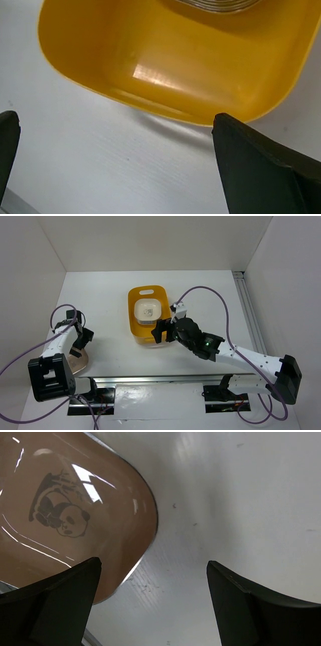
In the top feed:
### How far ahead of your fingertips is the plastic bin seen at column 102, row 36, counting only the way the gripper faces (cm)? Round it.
19 centimetres

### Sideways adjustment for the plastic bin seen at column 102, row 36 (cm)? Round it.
2 centimetres to the left

